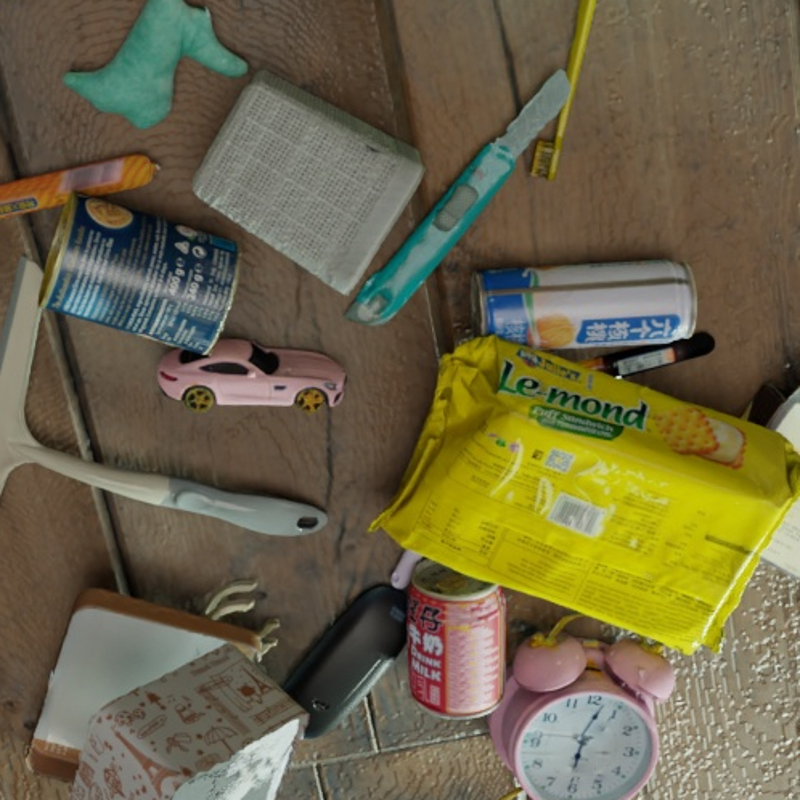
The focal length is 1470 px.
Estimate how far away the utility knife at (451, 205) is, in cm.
92.9
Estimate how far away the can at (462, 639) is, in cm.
100.2
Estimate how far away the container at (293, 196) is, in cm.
89.1
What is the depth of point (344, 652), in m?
1.024
